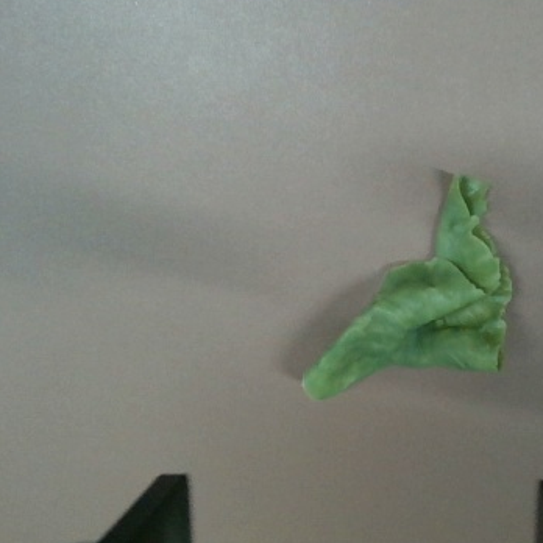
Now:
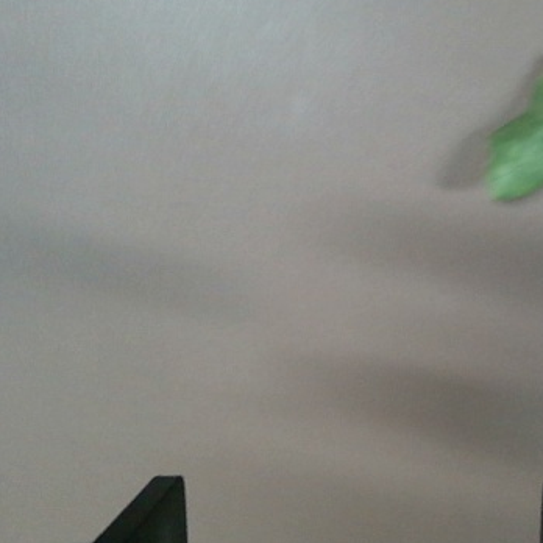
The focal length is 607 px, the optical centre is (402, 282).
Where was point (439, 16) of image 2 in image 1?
[268, 233]
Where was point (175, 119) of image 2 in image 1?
[34, 324]
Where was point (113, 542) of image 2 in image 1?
on the gripper
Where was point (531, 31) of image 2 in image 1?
[356, 244]
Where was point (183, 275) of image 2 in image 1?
[54, 454]
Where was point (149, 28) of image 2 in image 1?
[3, 248]
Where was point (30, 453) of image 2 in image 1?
out of view
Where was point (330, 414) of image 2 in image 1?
out of view
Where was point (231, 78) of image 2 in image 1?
[82, 289]
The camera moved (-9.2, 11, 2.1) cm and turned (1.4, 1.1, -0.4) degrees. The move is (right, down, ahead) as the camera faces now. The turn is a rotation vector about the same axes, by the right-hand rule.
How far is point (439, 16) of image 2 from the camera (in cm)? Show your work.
Same point in image 1: (268, 233)
Lens distortion: small
Without the rotation = (268, 233) rotated by (-1.4, -1.1, 0.4) degrees = (256, 247)
Parallax in y = 247 - 16 = 231 px
Pixels from centre = 247 - 282 = -35 px
Depth = (focal length × move down - pixels from centre × move ahead) / parallax = (607 × 11 - (-35) × 2.1) / 231 = (6677 - (-73.5)) / 231 = 6750.5 / 231 = 29.2 cm
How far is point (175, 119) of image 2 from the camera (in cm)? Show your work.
Same point in image 1: (34, 324)
Lens distortion: small
Without the rotation = (34, 324) rotated by (-1.4, -1.1, 0.4) degrees = (17, 337)
Parallax in y = 337 - 119 = 218 px
Pixels from centre = 337 - 282 = 55 px
Depth = (focal length × move down - pixels from centre × move ahead) / parallax = (607 × 11 - 55 × 2.1) / 218 = (6677 - 115.5) / 218 = 6561.5 / 218 = 30.1 cm
